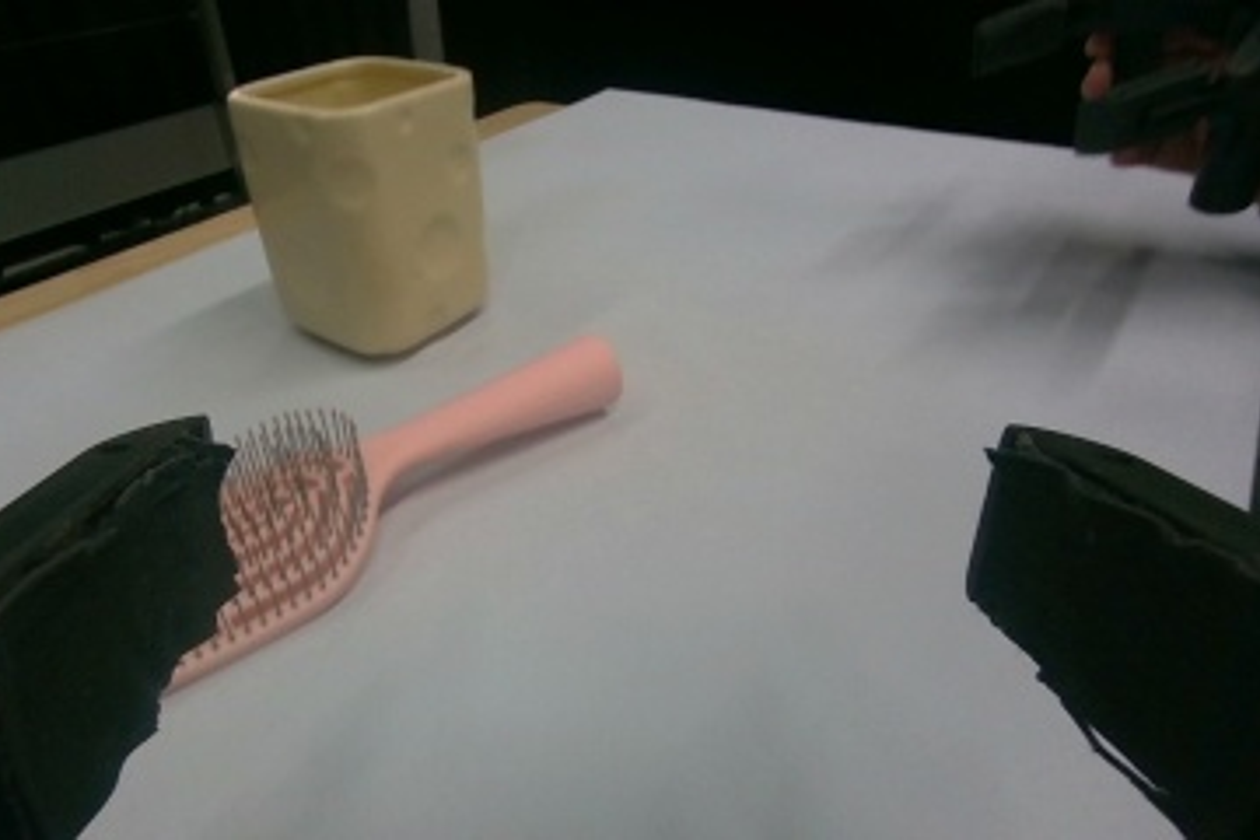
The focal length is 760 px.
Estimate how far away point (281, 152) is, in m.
0.30
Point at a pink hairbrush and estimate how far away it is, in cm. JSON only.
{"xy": [309, 481], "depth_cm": 25.1}
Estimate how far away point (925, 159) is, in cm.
52.0
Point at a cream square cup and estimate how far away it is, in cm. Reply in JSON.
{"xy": [358, 131], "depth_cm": 28.4}
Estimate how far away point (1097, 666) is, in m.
0.07
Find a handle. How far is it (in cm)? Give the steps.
Pixel: (565, 386)
Edges: (372, 476), (613, 363)
Apparent span = sqrt((613 - 372)**2 + (476 - 363)**2) = 266 px
Real span ~ 10.1 cm
Depth = focal length * real span / apparent span = 760 * 10.1 / 266 = 28.9 cm
